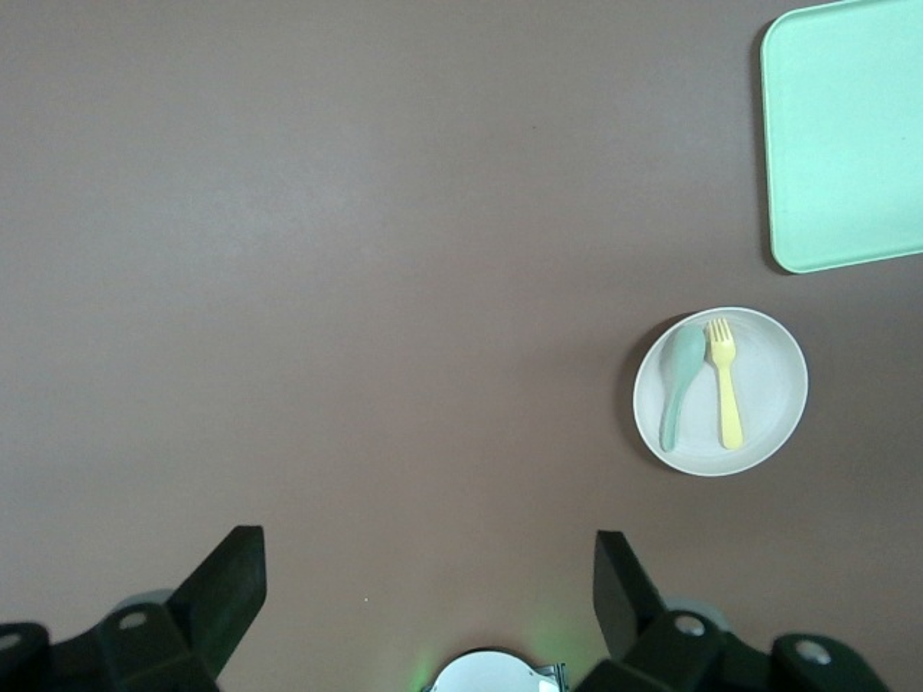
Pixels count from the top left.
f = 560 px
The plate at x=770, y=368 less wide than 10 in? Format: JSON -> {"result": true}
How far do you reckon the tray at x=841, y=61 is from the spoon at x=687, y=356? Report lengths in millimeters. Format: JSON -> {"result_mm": 341}
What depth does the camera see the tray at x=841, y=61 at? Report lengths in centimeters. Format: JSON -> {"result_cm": 57.3}
